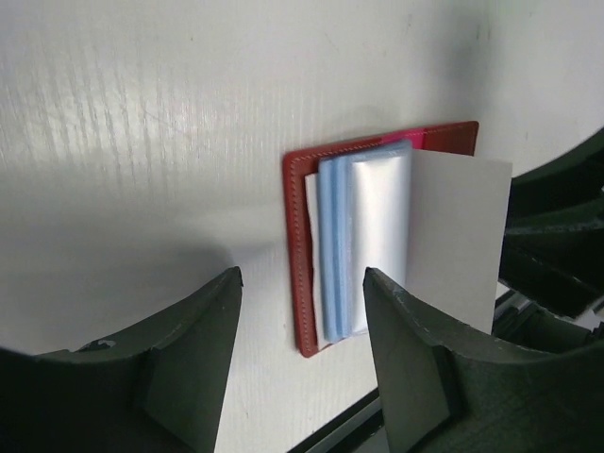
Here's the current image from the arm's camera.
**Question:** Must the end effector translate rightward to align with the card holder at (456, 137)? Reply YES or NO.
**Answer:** YES

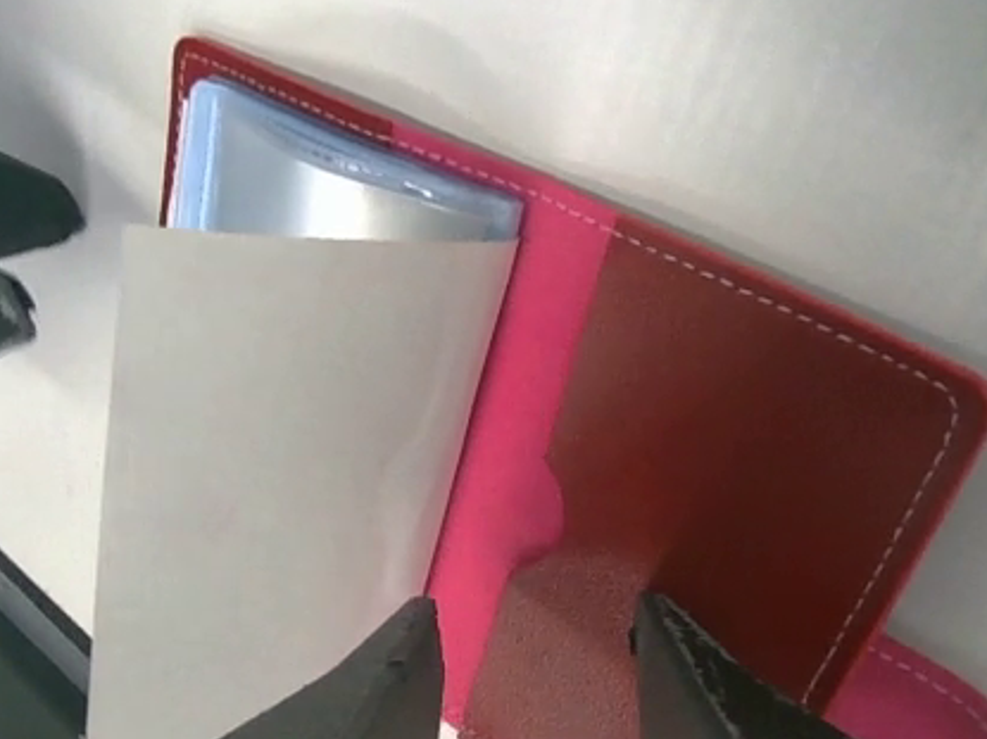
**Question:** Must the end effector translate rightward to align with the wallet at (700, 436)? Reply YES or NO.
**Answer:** YES

